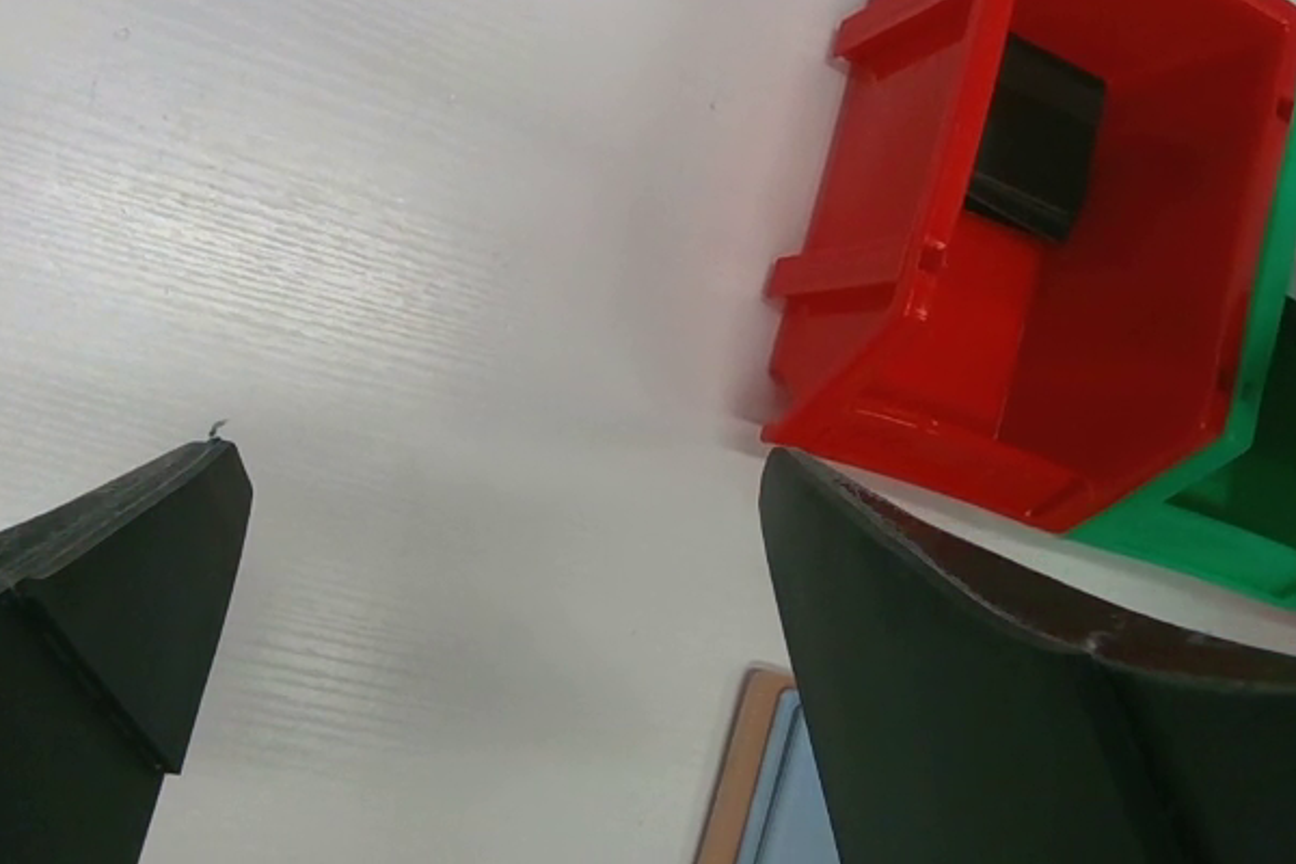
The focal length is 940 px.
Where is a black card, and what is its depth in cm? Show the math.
Position in the image: (1037, 132)
Edge pixels: (1017, 229), (1062, 60)
Size in pixels = √((1062 - 1017)² + (229 - 60)²) = 175 px
Physical size ≈ 6.4 cm
Depth = focal length × physical size / size in pixels = 940 × 6.4 / 175 = 34.4 cm
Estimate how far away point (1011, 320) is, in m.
0.350
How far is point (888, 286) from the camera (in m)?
0.258
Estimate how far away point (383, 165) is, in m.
0.285
